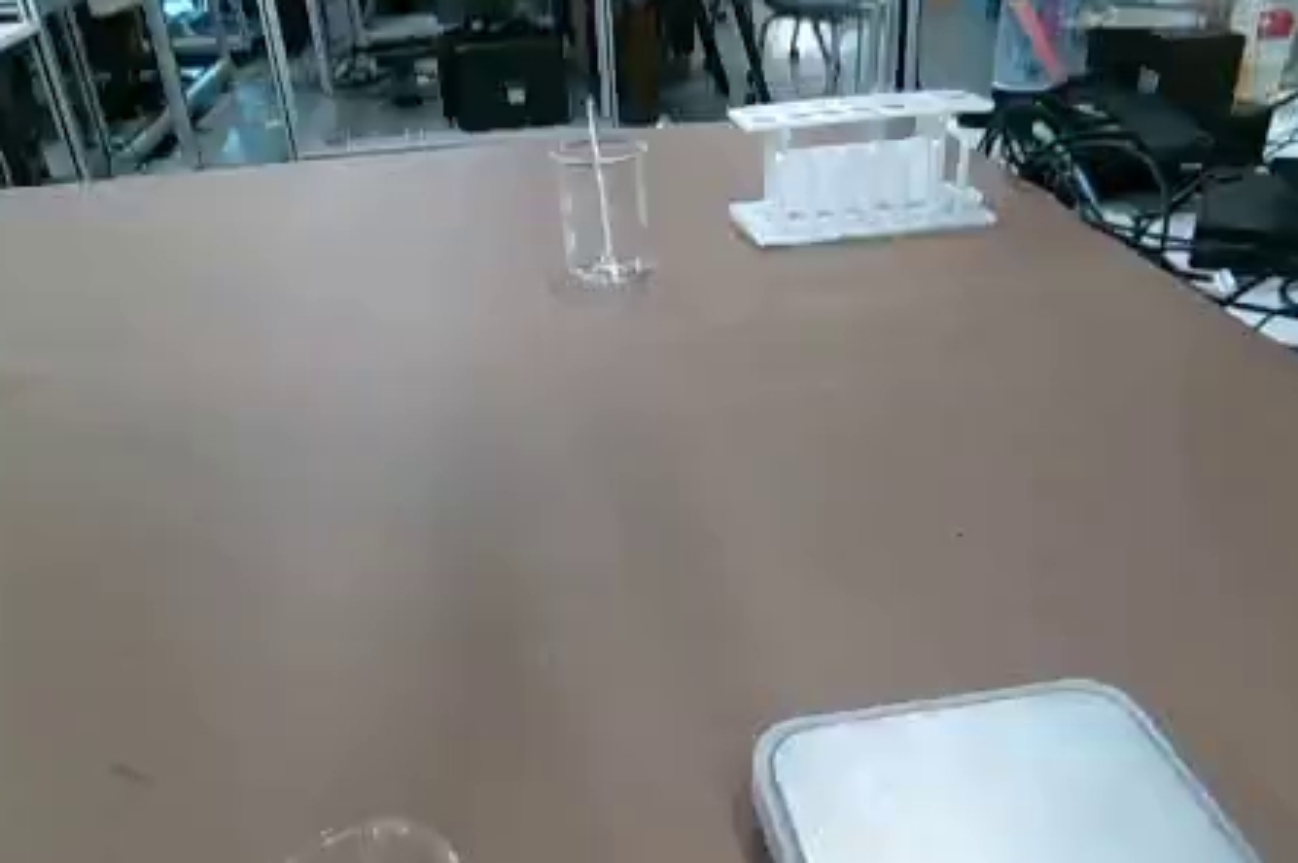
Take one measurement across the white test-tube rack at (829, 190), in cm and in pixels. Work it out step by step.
Physical size ~ 11.7 cm
Edge pixels: (854, 99), (865, 238)
Size in pixels = sqrt((865 - 854)**2 + (238 - 99)**2) = 139 px
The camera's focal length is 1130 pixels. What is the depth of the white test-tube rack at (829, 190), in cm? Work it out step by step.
Depth = focal length * physical size / size in pixels = 1130 * 11.7 / 139 = 95.1 cm
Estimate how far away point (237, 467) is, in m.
0.669
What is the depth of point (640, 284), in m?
0.902
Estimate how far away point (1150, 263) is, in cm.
89.9
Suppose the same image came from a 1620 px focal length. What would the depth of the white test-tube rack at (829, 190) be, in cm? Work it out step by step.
Depth = focal length * physical size / size in pixels = 1620 * 11.7 / 139 = 136.4 cm
